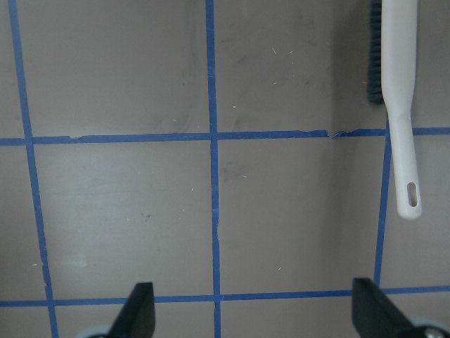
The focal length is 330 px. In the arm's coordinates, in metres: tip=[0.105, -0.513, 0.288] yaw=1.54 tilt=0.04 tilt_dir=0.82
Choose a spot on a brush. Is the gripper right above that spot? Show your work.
Brush: at (391, 73)
Going straight down, the gripper lands at: (230, 184)
Offset right in the picture ≈ 0.185 m
Offset up in the picture ≈ 0.134 m
Picture right, in the arm's axes = (cos(yaw), sin(yaw)) = (cos(1.54), sin(1.54)) = (0.031, 1.000)
Picture up, in the arm's axes = (-sin(yaw), cos(yaw)) = (-1.000, 0.031)
Move = offset right × picture right + offset up × picture up = 0.185 × (0.031, 1.000) + 0.134 × (-1.000, 0.031) = (-0.128, 0.189) m
Target = tip + move = (0.105, -0.513) + (-0.128, 0.189) = (-0.023, -0.324) m
Distance to move = √((-0.128)² + 0.189²) = 0.228 m
Lined up (within 0.02 m)? 0.228 ≥ 0.02, so no
